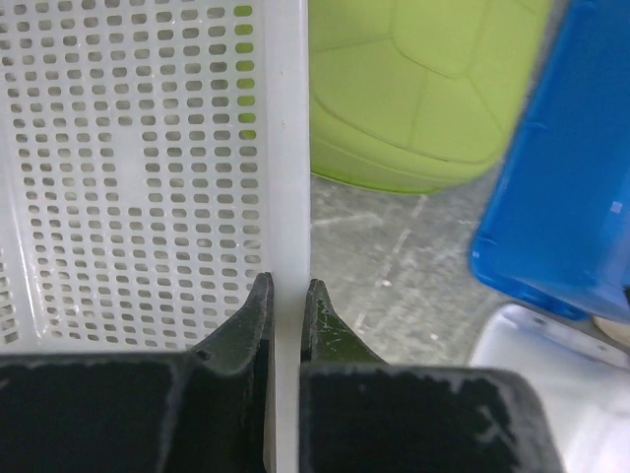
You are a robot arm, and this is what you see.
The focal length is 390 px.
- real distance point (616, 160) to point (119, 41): 44.2cm
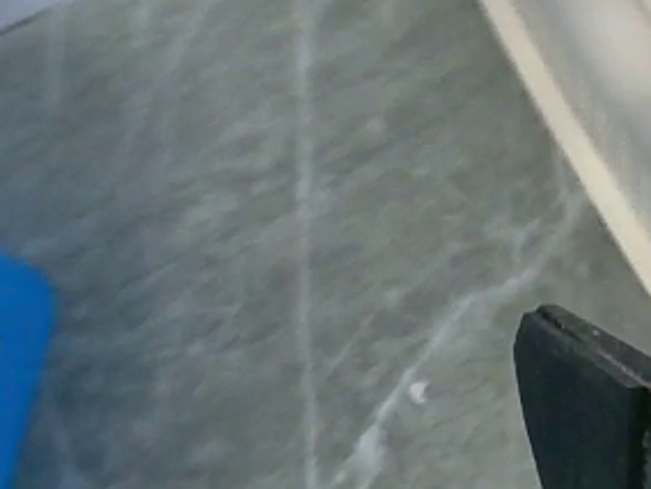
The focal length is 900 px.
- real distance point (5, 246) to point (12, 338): 7.5cm
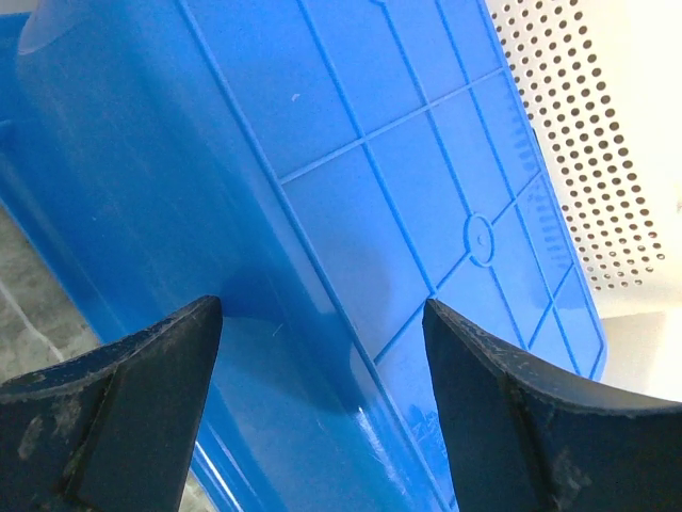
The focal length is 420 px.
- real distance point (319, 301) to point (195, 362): 4.2cm
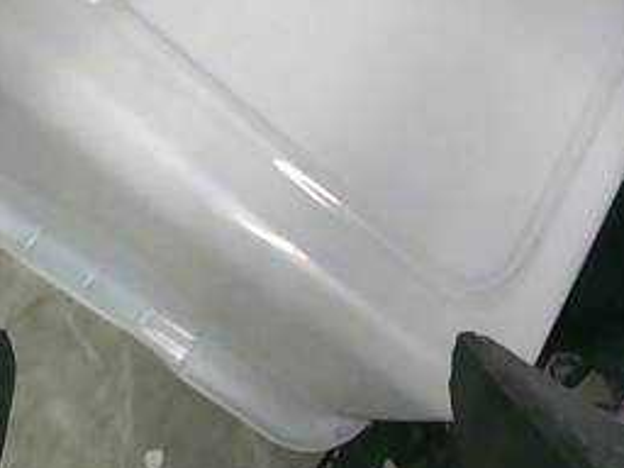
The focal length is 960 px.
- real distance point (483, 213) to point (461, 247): 1.6cm
